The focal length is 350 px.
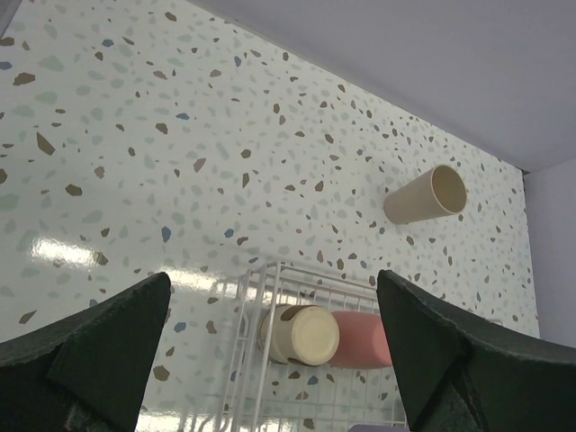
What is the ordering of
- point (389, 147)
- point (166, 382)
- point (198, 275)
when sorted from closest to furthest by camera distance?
1. point (166, 382)
2. point (198, 275)
3. point (389, 147)

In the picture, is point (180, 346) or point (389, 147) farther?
point (389, 147)

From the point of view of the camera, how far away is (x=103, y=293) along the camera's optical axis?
0.422 meters

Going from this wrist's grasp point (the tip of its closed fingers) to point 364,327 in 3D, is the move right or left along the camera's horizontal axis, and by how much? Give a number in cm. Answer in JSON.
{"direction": "right", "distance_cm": 9.4}

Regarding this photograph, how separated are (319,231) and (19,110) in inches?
17.44

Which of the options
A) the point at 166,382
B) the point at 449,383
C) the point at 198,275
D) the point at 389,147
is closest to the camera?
the point at 449,383

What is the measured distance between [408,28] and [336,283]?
457 mm

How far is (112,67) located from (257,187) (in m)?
0.269

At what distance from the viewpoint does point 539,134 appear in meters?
0.821

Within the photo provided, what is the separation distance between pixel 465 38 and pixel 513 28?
7.2cm

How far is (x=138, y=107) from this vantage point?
501mm

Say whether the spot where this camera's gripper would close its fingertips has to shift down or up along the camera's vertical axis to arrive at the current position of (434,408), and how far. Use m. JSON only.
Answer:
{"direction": "down", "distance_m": 0.026}

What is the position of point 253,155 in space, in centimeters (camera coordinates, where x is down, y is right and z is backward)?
(-10.3, -6.5, -56.8)

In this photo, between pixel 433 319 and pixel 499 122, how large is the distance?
0.867 metres

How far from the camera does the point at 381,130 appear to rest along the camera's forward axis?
0.724 m

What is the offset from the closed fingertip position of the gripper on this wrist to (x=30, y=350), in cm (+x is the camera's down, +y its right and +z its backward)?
(0.3, -4.7, 7.5)

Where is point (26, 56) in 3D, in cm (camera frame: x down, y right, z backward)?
(-21.0, -34.6, -45.0)

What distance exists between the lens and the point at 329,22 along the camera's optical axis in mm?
614

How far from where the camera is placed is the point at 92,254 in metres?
0.428

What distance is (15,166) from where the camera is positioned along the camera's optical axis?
0.414m

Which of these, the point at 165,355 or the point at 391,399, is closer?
the point at 165,355

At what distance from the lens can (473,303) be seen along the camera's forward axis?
2.374 ft

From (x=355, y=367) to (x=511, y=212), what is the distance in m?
0.664

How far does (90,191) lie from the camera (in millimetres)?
444

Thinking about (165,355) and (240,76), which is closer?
(165,355)

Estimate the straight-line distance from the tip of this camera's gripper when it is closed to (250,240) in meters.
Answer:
0.385

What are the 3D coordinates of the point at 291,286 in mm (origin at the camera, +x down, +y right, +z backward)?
(104, -4, -541)
